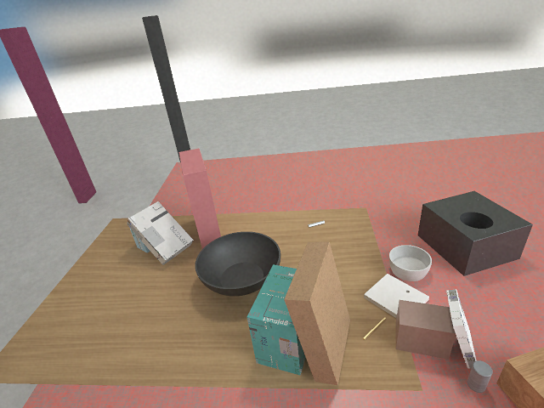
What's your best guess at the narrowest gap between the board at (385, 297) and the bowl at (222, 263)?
About 148 mm.
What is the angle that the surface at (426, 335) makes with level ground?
About 90 deg.
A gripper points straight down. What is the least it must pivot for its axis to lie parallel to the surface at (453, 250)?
About 0 deg.
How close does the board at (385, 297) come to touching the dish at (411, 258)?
About 8 mm.
